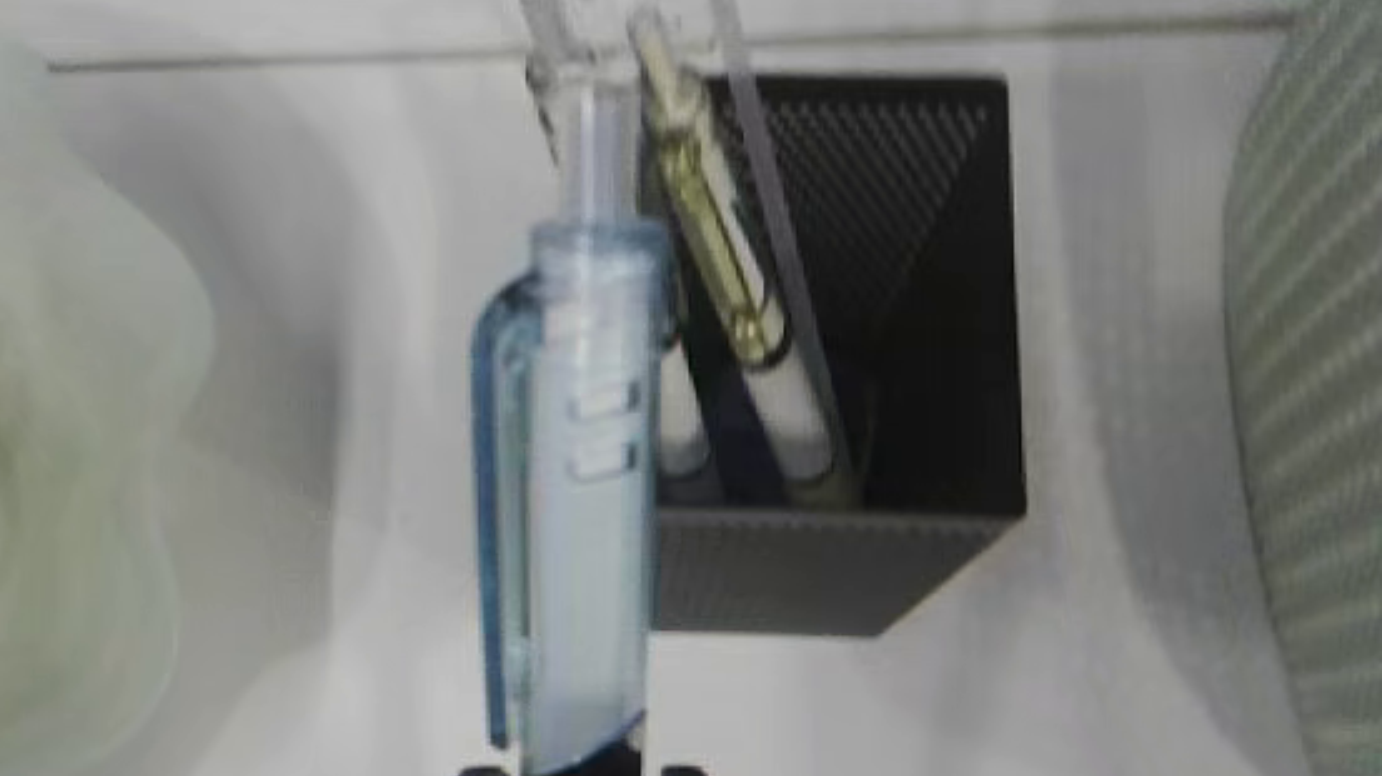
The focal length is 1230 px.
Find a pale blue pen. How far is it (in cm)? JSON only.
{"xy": [567, 341], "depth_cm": 9.5}
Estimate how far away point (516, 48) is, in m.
0.33
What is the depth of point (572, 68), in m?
0.18
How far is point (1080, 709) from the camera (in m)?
0.28
